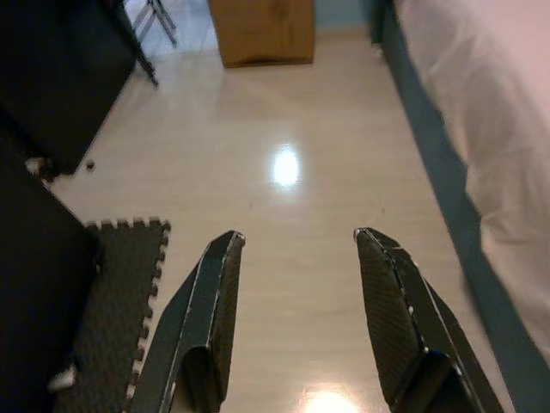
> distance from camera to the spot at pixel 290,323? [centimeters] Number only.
89.0
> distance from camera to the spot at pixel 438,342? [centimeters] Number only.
6.8
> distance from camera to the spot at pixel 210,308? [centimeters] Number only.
7.5
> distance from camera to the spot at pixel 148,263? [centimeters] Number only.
106.1
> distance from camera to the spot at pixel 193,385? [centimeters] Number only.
7.3
